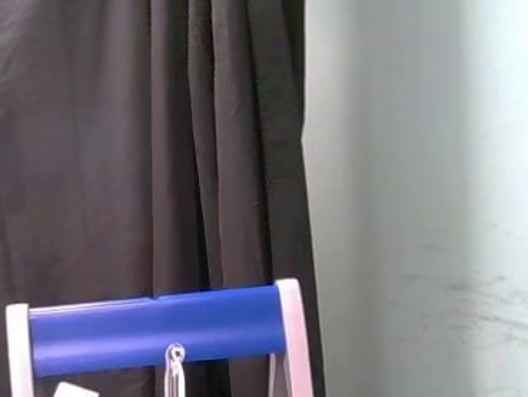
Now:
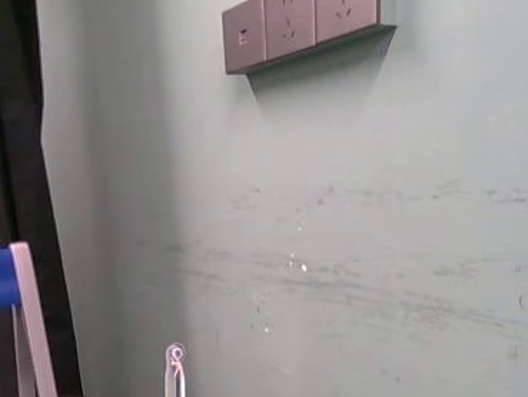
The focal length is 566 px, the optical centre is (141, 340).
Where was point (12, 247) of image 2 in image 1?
[279, 285]
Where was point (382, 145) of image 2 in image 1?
out of view
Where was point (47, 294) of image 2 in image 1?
hidden
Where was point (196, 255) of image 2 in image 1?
[495, 297]
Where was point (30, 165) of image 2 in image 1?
[291, 189]
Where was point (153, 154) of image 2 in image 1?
[441, 172]
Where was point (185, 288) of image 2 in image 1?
[473, 337]
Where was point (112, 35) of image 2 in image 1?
[394, 37]
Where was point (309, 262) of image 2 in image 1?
out of view
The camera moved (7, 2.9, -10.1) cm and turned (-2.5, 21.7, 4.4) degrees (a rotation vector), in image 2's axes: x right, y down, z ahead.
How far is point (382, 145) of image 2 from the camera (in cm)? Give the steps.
In image 1: out of view, so can't triangulate
Depth by eye ~ 68.4 cm
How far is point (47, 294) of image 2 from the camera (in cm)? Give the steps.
In image 1: hidden, so can't triangulate
Depth by eye ~ 104.7 cm
